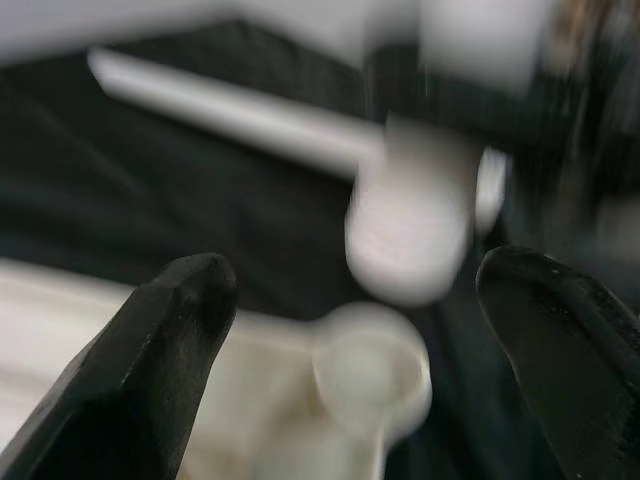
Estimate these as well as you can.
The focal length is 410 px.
how far apart the surface at [571, 454] and the surface at [535, 332]
21 millimetres
If I'm looking through this camera, how far away is the surface at [535, 332]?
79 millimetres
is the surface at [522, 327] further away than 200 millimetres from cam
no
Is the surface at [208, 304] in excess of 40 millimetres from the lens?
yes
Say the depth of the surface at [499, 279].
94 millimetres
Find the depth of the surface at [440, 465].
191 millimetres
